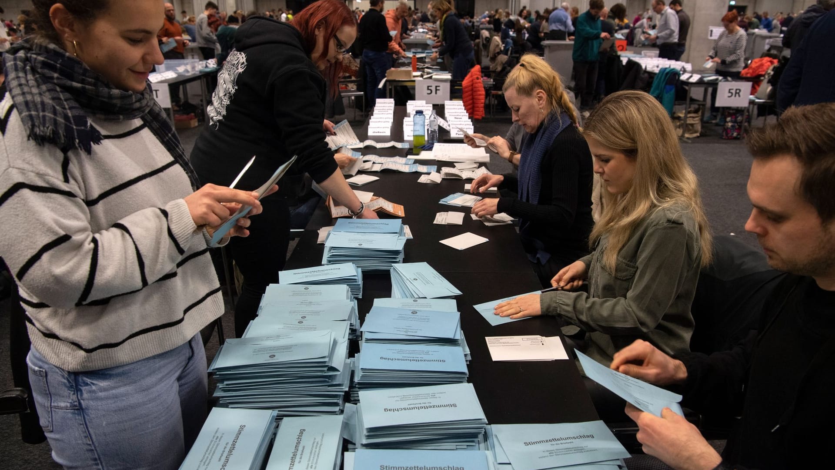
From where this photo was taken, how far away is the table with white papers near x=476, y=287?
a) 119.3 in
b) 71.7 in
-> b
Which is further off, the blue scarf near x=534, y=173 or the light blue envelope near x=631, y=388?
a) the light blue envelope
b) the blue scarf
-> b
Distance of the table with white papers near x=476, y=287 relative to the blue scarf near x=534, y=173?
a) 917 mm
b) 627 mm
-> b
